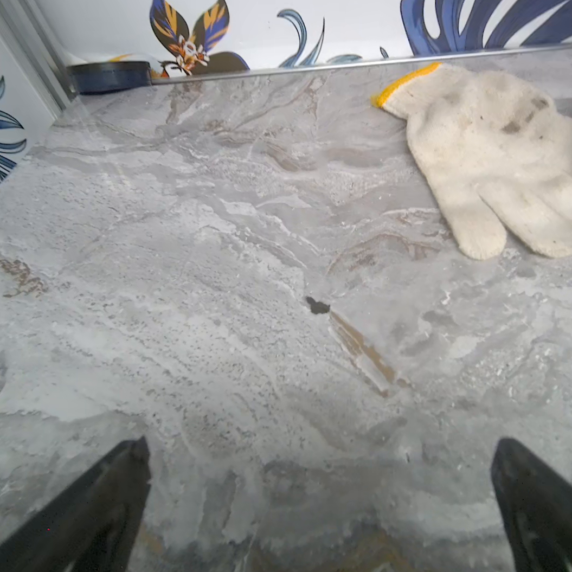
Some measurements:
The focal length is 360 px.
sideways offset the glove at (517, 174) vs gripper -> Right 0.125 m.
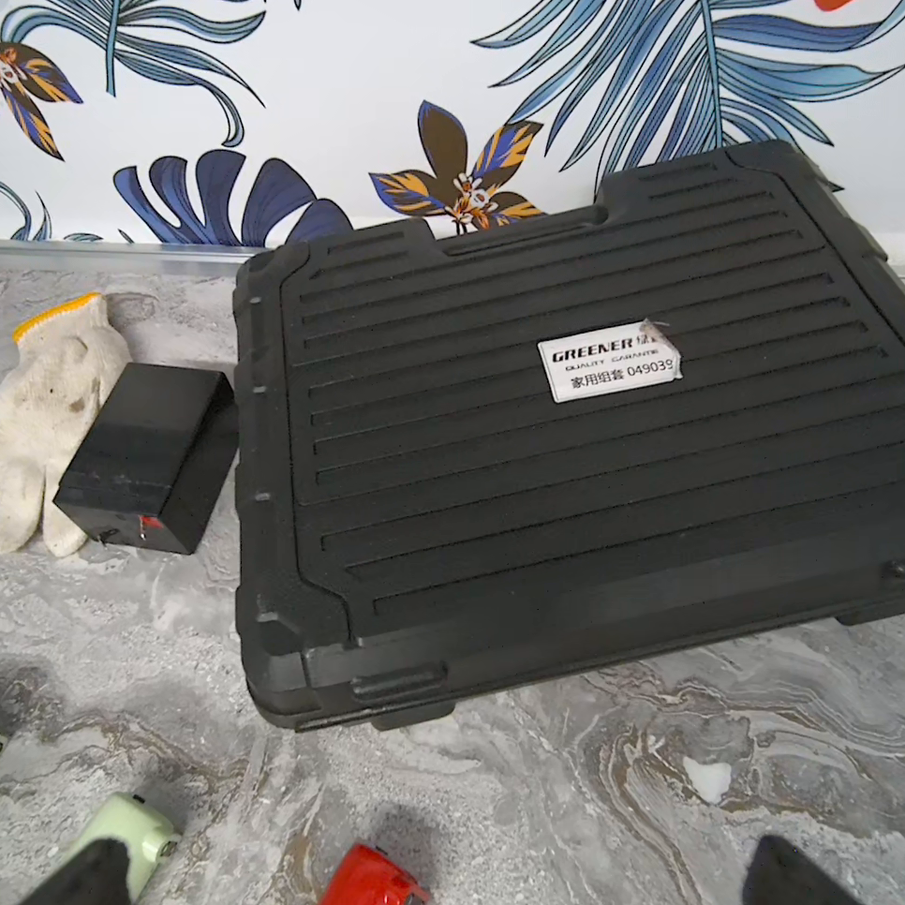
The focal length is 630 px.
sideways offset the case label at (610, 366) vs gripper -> Right 0.083 m.
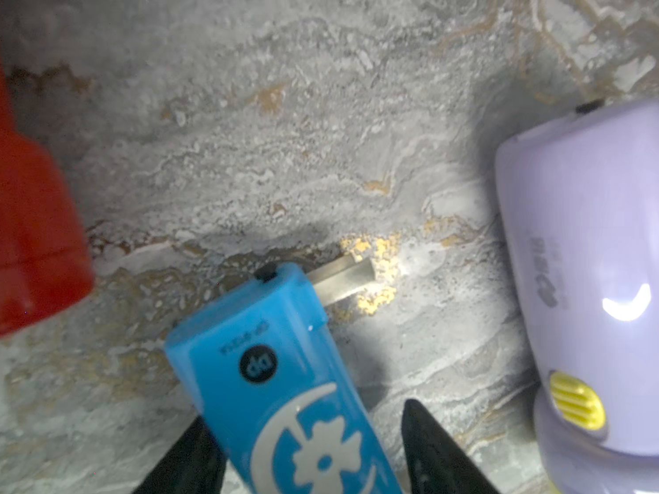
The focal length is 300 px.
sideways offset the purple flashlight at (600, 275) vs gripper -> Right 0.071 m.
